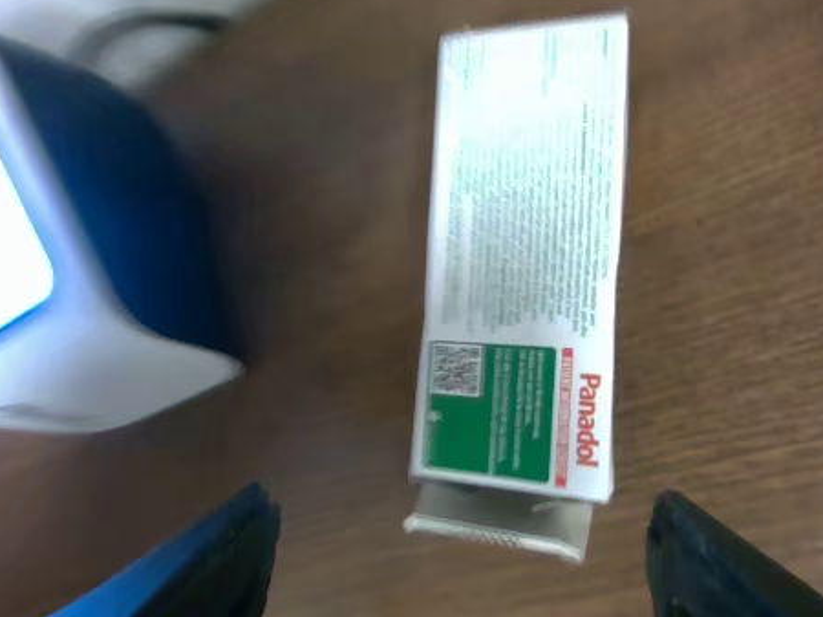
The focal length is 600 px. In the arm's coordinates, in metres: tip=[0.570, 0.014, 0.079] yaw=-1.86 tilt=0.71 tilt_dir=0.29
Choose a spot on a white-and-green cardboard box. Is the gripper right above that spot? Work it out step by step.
White-and-green cardboard box: pixel (513, 409)
Going straight down, the gripper lands at: (579, 463)
Error right in the image ≈ -0.020 m
Error up in the image ≈ 0.015 m
Image right, in the arm's axes = (cos(yaw), sin(yaw)) = (cos(-1.86), sin(-1.86)) = (-0.285, -0.958)
Image up, in the arm's axes = (-sin(yaw), cos(yaw)) = (0.958, -0.285)
Move = error right * image right + error up * image up = -0.020 * (-0.285, -0.958) + 0.015 * (0.958, -0.285) = (0.020, 0.015) m
Goal = tip + move = (0.570, 0.014) + (0.020, 0.015) = (0.590, 0.029) m
Distance to move = sqrt(0.020^2 + 0.015^2) = 0.025 m
Lined up (within 0.02 m)? 0.025 >= 0.02, so no
